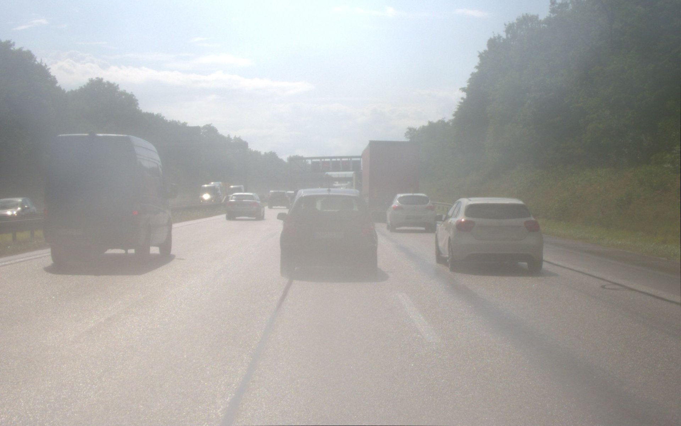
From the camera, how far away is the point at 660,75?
5787 centimetres

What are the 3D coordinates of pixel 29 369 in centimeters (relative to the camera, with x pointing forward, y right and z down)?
(1026, -260, 135)

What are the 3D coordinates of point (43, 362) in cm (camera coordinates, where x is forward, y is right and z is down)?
(1077, -261, 135)

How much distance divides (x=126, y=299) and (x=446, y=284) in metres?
5.48

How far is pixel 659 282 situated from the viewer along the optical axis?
20.5 metres

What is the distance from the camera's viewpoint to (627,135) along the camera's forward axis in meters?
65.9

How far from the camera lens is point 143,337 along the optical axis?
12.3m

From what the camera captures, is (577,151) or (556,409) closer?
(556,409)

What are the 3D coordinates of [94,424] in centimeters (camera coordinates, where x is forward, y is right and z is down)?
(789, -158, 139)

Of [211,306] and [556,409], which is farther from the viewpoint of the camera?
[211,306]

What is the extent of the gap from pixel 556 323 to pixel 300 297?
4.49m

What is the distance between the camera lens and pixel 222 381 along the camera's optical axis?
9.80m

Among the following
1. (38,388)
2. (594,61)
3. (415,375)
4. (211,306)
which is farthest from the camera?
(594,61)

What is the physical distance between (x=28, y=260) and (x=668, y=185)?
1063 inches

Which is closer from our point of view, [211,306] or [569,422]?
[569,422]

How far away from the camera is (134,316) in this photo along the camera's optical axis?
48.6 feet

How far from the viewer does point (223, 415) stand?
8.44 m

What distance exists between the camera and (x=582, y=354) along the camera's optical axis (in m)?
11.5

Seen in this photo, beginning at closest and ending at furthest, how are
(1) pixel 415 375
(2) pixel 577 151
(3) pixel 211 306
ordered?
(1) pixel 415 375 → (3) pixel 211 306 → (2) pixel 577 151

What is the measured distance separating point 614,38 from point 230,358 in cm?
6871

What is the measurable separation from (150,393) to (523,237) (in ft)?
46.0

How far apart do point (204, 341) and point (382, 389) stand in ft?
11.2

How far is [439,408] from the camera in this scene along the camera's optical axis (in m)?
8.55
